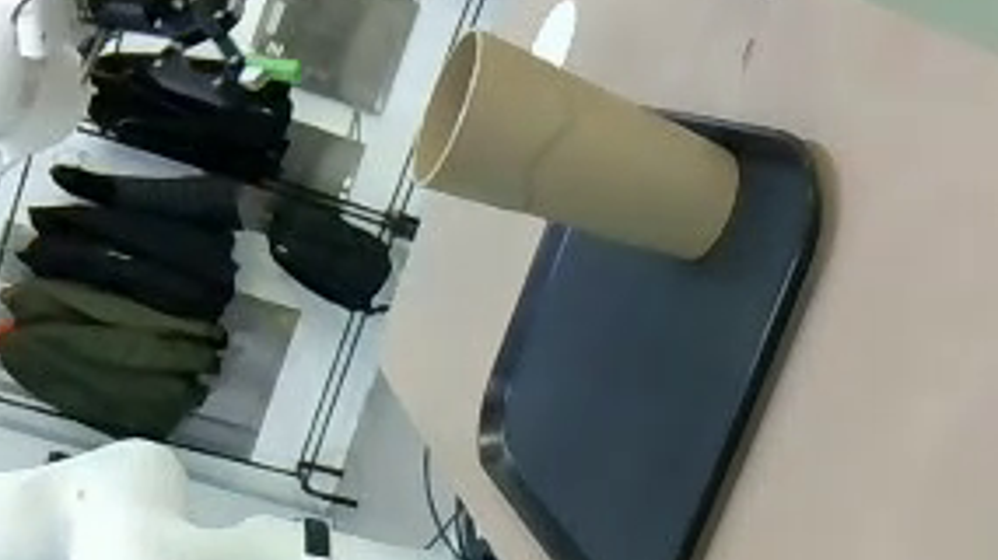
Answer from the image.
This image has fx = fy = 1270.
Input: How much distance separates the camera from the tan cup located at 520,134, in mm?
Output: ~603 millimetres
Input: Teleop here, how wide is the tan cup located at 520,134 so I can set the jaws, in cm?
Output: ~6.9 centimetres
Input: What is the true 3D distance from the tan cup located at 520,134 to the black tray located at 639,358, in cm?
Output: ~16.6 centimetres
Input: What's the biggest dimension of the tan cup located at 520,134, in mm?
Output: ~169 millimetres
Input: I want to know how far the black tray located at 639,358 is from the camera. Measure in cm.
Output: ~71.5 centimetres
